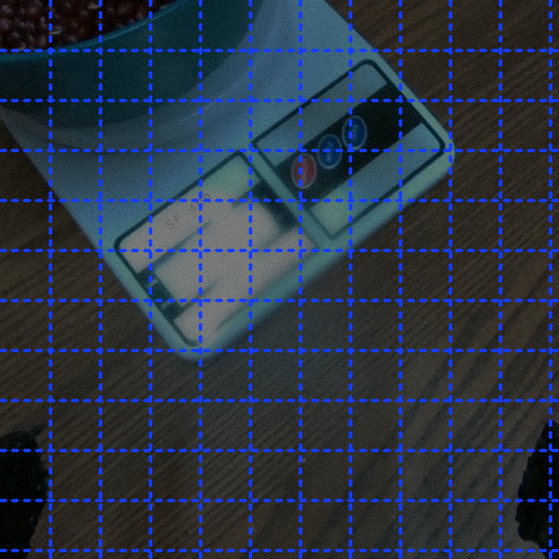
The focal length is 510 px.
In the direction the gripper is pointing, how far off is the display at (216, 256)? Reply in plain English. Looks like 123 millimeters.
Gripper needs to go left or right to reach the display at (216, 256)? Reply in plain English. left
